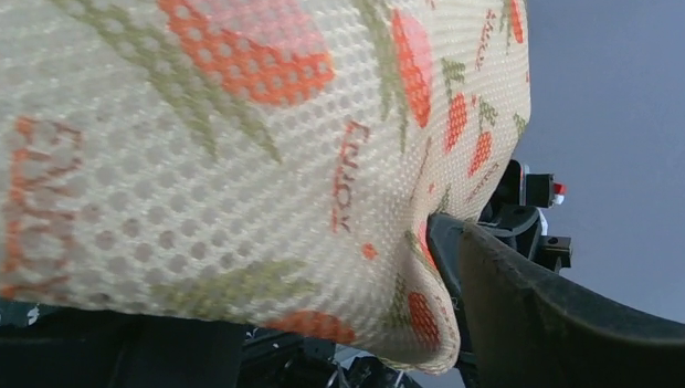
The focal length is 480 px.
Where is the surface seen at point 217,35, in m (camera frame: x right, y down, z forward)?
(-0.019, -0.024, 0.071)

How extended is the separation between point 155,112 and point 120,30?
12 mm

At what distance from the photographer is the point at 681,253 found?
0.589 m

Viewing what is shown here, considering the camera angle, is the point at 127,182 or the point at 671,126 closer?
the point at 127,182

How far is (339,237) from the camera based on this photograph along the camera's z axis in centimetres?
9.3

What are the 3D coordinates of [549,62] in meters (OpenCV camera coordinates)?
(0.303, -0.192, 0.677)

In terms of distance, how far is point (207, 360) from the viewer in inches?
3.91

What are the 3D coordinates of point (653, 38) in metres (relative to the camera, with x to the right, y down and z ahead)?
(0.423, -0.211, 0.617)

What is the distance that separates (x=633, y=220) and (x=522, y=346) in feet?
2.097

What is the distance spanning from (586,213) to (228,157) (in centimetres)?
67.1

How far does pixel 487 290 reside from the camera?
10.7cm

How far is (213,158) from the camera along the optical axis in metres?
0.072

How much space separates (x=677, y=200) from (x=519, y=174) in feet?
1.370

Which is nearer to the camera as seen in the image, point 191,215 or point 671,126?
point 191,215

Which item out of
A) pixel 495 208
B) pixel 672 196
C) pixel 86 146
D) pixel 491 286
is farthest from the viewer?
pixel 672 196

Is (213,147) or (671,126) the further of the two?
(671,126)

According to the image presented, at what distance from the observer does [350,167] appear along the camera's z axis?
91 mm

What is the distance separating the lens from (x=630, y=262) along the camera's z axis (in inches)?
24.23

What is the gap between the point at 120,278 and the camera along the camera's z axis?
0.068m

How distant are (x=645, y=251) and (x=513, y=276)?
24.76 inches

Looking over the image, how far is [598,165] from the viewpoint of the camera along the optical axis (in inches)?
25.18

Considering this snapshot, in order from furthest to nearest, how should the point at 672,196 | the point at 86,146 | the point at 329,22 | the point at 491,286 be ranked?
1. the point at 672,196
2. the point at 491,286
3. the point at 329,22
4. the point at 86,146
